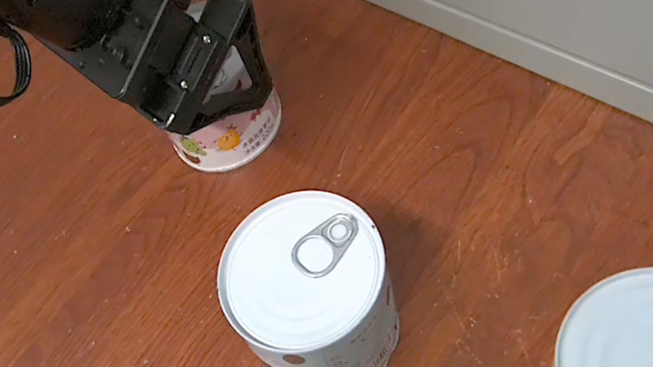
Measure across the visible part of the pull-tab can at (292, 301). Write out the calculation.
True size: about 7.2 cm
Endpoints: (225, 316), (389, 281)
Apparent size = sqrt((389 - 225)^2 + (316 - 281)^2) = 168 px
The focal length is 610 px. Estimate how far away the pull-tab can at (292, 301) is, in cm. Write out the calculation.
Distance from the camera = focal length * true size / apparent size = 610 * 7.2 / 168 = 26.1 cm
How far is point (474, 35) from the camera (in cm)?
37.2
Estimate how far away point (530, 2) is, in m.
0.326
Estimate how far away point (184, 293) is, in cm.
35.2
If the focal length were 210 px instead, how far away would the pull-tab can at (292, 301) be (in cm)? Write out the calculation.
Distance from the camera = focal length * true size / apparent size = 210 * 7.2 / 168 = 9.0 cm
